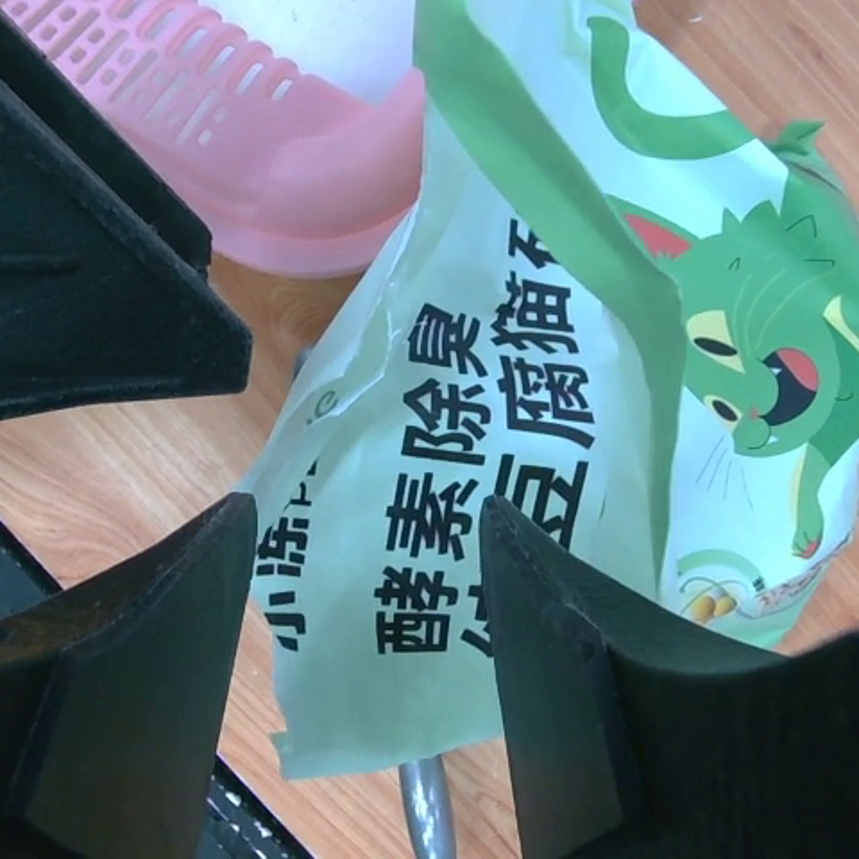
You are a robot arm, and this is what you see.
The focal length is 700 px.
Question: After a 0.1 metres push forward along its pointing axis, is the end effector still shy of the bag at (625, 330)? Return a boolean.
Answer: false

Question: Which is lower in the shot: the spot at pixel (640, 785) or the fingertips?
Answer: the spot at pixel (640, 785)

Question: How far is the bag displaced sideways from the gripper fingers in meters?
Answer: right by 0.073

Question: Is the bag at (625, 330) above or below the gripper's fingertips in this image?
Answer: above

